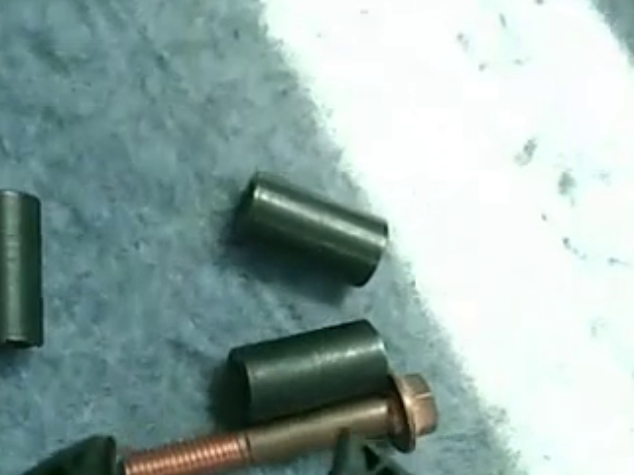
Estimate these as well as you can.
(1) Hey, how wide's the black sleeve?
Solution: 0.018 m
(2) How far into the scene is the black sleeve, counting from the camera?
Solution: 0.205 m
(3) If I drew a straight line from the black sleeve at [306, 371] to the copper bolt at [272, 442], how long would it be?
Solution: 0.018 m
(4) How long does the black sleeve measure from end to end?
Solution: 0.036 m
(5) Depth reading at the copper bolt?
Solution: 0.206 m
